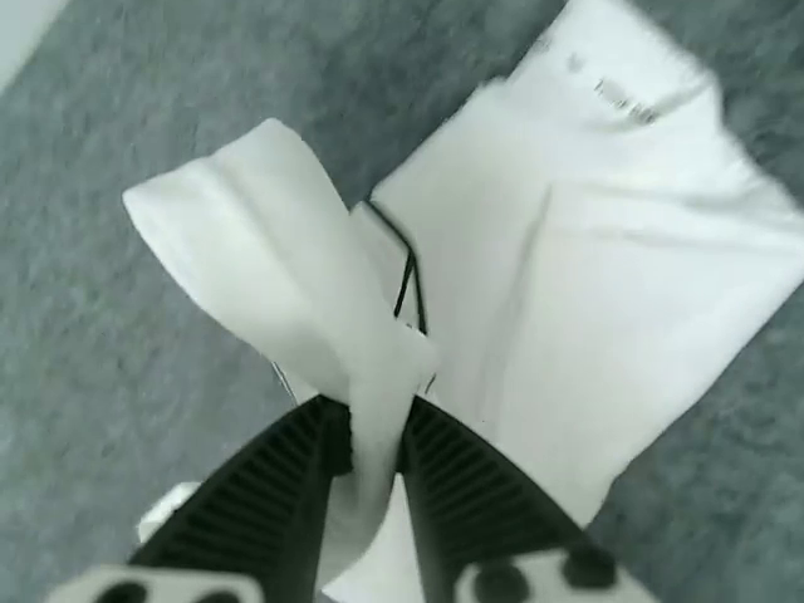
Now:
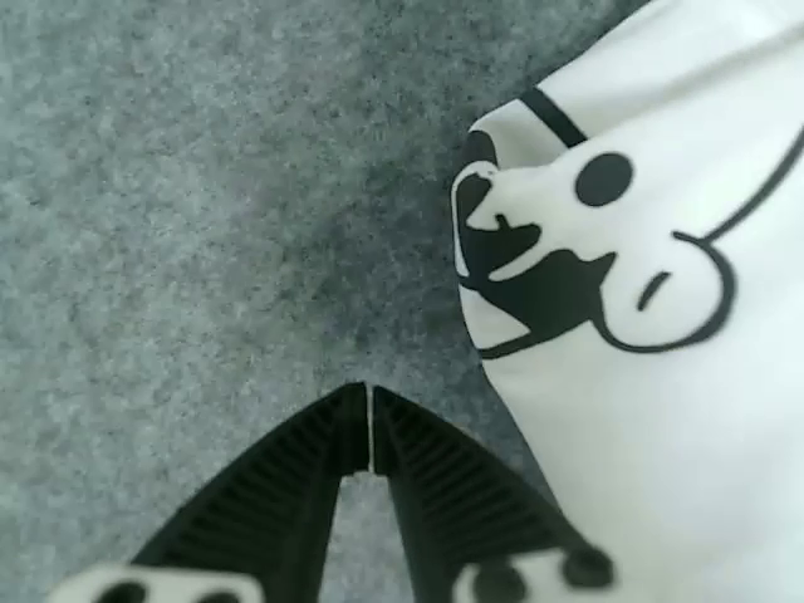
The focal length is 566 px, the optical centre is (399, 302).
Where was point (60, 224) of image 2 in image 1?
[107, 308]
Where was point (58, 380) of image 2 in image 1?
[111, 408]
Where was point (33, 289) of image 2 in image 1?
[92, 351]
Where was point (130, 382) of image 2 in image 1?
[157, 403]
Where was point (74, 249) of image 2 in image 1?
[117, 322]
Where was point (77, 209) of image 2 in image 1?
[117, 297]
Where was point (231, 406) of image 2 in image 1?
[222, 410]
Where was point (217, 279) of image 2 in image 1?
[206, 330]
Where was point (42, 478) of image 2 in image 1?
[104, 475]
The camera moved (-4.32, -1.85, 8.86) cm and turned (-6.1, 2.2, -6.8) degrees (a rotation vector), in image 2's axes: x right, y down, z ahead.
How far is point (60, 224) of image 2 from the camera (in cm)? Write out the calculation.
In image 1: (107, 308)
Lens distortion: small
With the camera's turn undone = (107, 308) rotated by (6.1, -2.2, 6.8) degrees = (82, 210)
Shift in x = 82 - 60 = 22 px
Pixels from centre = 82 - 399 = -317 px
Depth = (focal length × move right - pixels from centre × move ahead) / shift = (566 × (-4.32) - (-317) × 8.86) / 22 = (-2445.12 - (-2808.62)) / 22 = 363.5 / 22 = 16.5 cm
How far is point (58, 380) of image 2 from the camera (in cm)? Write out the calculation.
In image 1: (111, 408)
Lens distortion: small
With the camera's turn undone = (111, 408) rotated by (6.1, -2.2, 6.8) degrees = (79, 312)
Shift in y = 312 - 380 = -68 px
Pixels from centre = 312 - 302 = 10 px
Depth = (focal length × move down - pixels from centre × move ahead) / shift = (566 × (-1.85) - 10 × 8.86) / (-68) = (-1047.1 - 88.6) / (-68) = -1135.7 / (-68) = 16.7 cm
